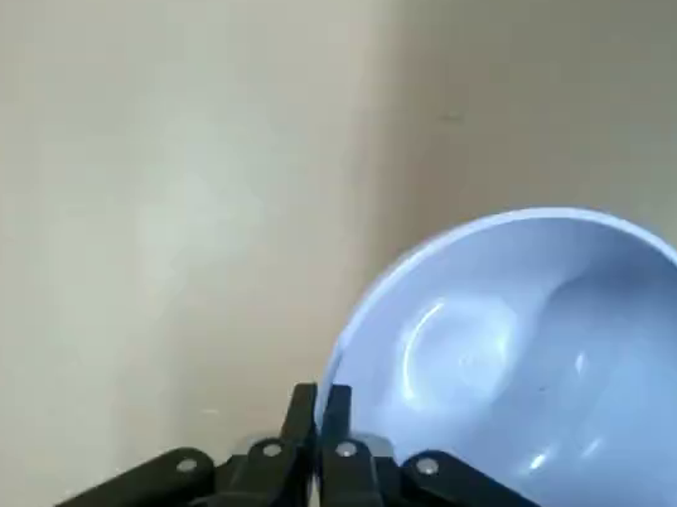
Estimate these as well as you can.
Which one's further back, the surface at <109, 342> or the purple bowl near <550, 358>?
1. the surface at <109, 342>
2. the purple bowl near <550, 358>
1. the surface at <109, 342>
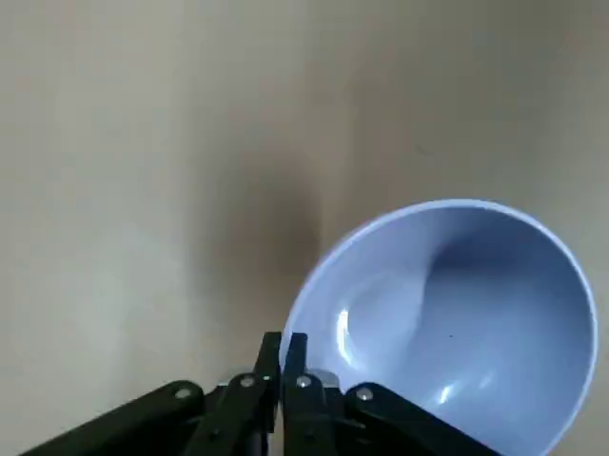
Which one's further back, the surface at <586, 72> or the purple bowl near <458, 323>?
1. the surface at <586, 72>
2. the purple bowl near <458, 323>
1. the surface at <586, 72>
